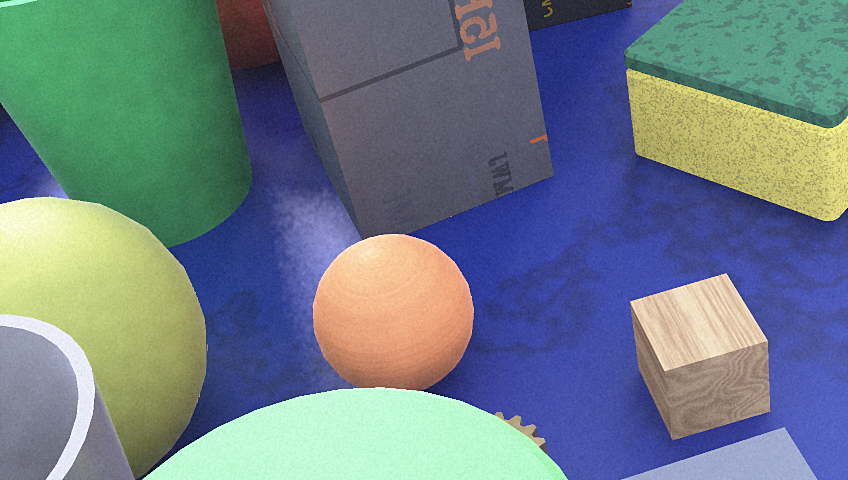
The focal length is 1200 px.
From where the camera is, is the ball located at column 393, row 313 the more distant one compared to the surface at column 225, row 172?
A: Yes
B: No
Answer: B
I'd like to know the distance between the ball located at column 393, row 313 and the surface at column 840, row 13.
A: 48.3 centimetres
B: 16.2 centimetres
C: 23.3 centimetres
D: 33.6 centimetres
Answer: B
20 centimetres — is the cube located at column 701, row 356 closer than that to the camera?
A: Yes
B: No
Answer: B
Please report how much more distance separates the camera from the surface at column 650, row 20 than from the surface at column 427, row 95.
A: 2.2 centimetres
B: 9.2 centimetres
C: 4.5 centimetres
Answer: B
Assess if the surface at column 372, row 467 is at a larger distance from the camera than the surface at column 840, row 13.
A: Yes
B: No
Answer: B
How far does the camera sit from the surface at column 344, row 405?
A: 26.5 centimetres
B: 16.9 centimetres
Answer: B
